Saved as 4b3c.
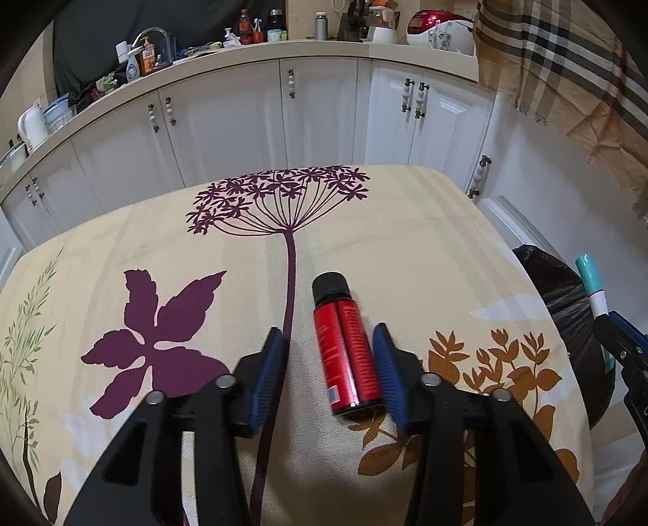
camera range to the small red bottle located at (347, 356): 10 cm
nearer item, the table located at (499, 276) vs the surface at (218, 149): the table located at (499, 276)
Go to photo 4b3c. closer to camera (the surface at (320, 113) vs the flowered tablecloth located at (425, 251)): the flowered tablecloth located at (425, 251)
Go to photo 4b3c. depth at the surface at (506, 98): 31 cm
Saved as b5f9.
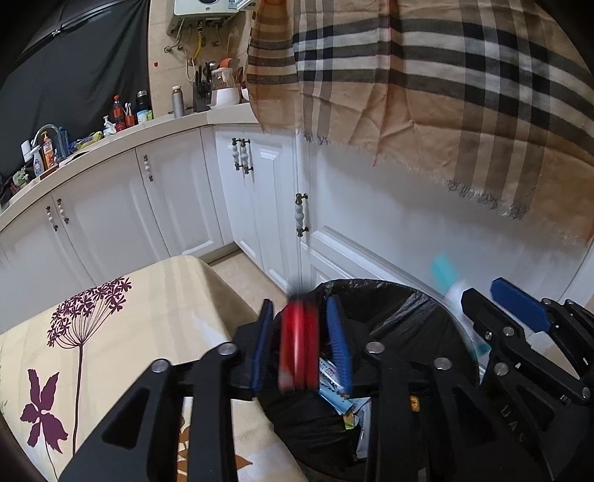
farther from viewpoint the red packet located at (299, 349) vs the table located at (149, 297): the table
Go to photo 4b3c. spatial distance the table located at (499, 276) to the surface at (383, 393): 13 cm
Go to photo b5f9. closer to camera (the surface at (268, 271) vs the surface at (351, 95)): the surface at (351, 95)
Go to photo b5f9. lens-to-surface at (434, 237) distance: 31 cm
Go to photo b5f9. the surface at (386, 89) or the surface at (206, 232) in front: the surface at (386, 89)
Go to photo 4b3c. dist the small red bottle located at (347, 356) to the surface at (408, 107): 79 cm
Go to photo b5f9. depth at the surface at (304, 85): 31 cm
